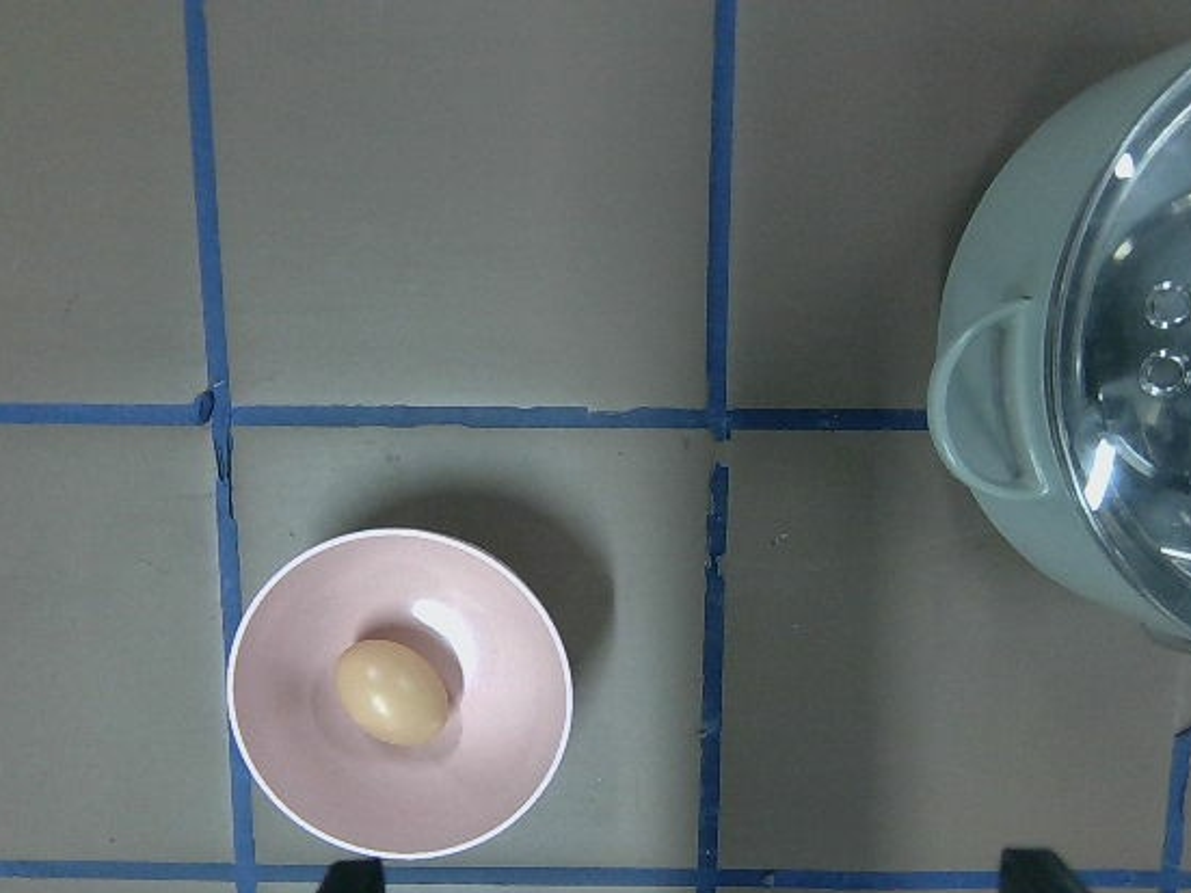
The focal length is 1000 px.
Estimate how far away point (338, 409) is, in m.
0.48
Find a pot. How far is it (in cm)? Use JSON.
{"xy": [1112, 383], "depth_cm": 42.9}
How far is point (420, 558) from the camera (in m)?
0.47
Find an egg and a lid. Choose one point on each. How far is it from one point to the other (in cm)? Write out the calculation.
Egg: pixel (392, 690), depth ≈ 47.8 cm
Lid: pixel (1170, 394), depth ≈ 43.2 cm
Difference across the image ≈ 37.1 cm
Depth difference = 47.8 - 43.2 = 4.6 cm
Distance = √(difference across the image² + depth difference²) = √(37.1² + 4.6²) = 37.4 cm
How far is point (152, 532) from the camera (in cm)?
49.0
